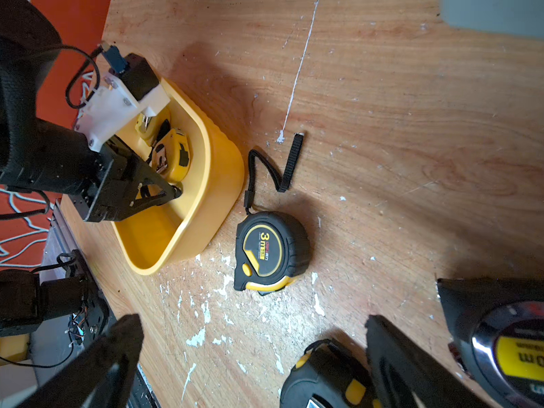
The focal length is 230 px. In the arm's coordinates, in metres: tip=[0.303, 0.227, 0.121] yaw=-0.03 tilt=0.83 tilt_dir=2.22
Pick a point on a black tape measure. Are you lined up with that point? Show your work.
Black tape measure: pixel (274, 254)
Where the gripper would land if lowered vertically: (335, 284)
Gap right in the picture ≈ -0.036 m
Gap up in the picture ≈ 0.022 m
Picture right, in the arm's axes = (cos(yaw), sin(yaw)) = (cos(-0.03), sin(-0.03)) = (1.000, -0.030)
Picture up, in the arm's axes = (-sin(yaw), cos(yaw)) = (0.030, 1.000)
Move = gap right × picture right + gap up × picture up = -0.036 × (1.000, -0.030) + 0.022 × (0.030, 1.000) = (-0.035, 0.023) m
Target = tip + move = (0.303, 0.227) + (-0.035, 0.023) = (0.268, 0.250) m
Length of the move = √((-0.035)² + 0.023²) = 0.042 m
Lined up (within 0.02 m)? 0.042 ≥ 0.02, so no
